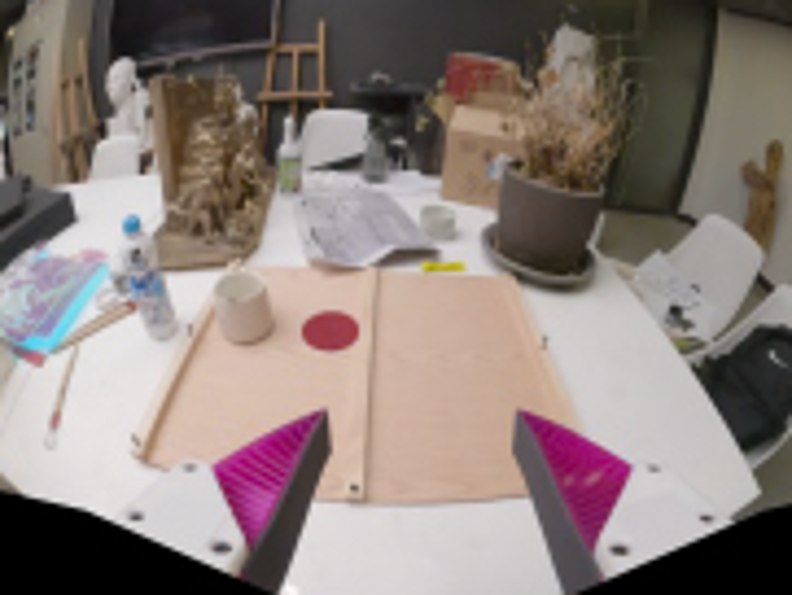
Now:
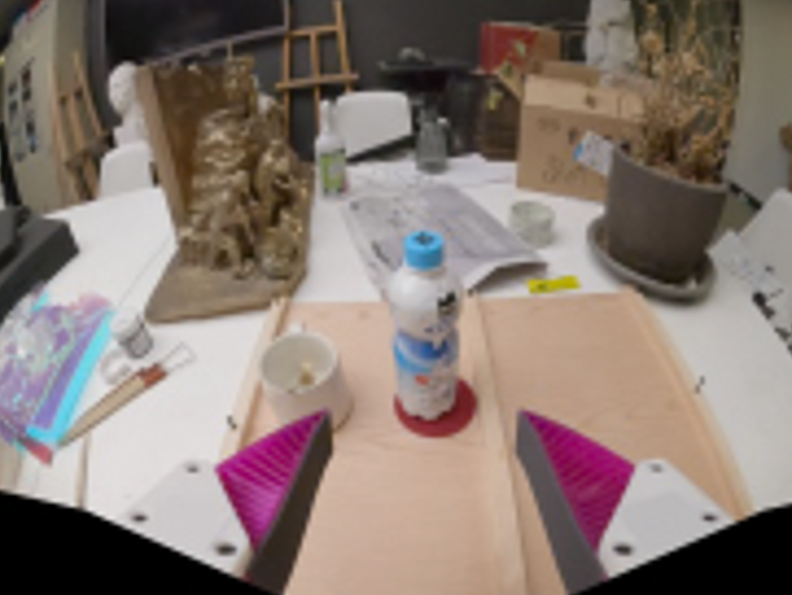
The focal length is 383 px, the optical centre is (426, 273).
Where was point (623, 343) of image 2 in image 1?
[488, 310]
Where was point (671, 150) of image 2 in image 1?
[549, 164]
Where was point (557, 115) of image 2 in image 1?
[476, 139]
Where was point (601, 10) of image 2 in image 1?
[563, 46]
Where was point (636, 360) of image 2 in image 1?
[495, 323]
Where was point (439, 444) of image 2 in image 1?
[327, 355]
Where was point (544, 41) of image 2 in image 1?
[503, 73]
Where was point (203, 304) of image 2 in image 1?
[180, 258]
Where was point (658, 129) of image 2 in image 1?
[536, 146]
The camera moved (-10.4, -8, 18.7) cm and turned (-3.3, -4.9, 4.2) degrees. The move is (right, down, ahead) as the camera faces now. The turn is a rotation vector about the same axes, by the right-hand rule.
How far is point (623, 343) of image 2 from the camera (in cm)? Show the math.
Same point in image 1: (488, 310)
Lens distortion: too large to triangulate
Depth by eye ≈ 47.8 cm
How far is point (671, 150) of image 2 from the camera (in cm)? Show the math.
Same point in image 1: (549, 164)
Lens distortion: too large to triangulate
Depth by eye ≈ 50.8 cm
